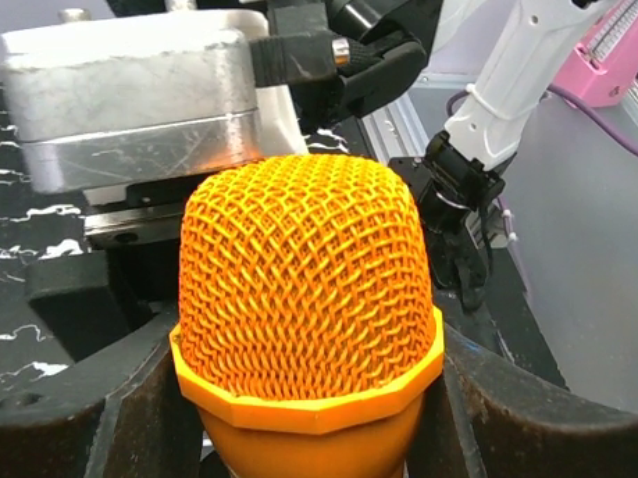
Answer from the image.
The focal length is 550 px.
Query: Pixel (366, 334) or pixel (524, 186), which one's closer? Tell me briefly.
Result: Between pixel (366, 334) and pixel (524, 186), the nearer to the camera turns out to be pixel (366, 334).
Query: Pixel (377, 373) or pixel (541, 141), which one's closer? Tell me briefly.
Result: Between pixel (377, 373) and pixel (541, 141), the nearer to the camera turns out to be pixel (377, 373).
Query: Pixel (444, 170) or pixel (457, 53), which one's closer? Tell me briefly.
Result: Between pixel (444, 170) and pixel (457, 53), the nearer to the camera turns out to be pixel (444, 170).
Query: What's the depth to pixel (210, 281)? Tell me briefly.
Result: From the lens, pixel (210, 281) is about 8.6 cm away.
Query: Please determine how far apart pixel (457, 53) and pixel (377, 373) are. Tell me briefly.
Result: Between pixel (457, 53) and pixel (377, 373), the distance is 86.9 cm.
